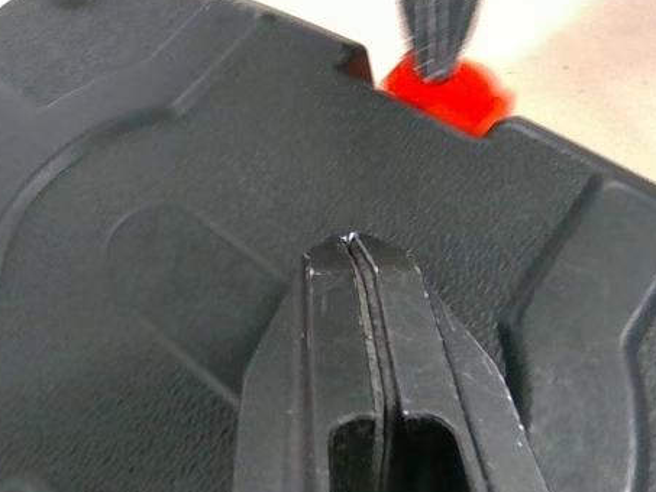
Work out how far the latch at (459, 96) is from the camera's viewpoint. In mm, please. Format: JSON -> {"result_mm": 125}
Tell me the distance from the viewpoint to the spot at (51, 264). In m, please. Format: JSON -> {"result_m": 0.103}
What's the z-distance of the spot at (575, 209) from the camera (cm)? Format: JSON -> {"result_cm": 10.5}
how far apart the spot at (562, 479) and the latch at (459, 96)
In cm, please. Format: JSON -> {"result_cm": 8.0}
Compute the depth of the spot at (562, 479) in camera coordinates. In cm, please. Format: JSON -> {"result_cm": 7.7}
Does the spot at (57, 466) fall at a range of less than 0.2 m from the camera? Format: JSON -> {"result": true}
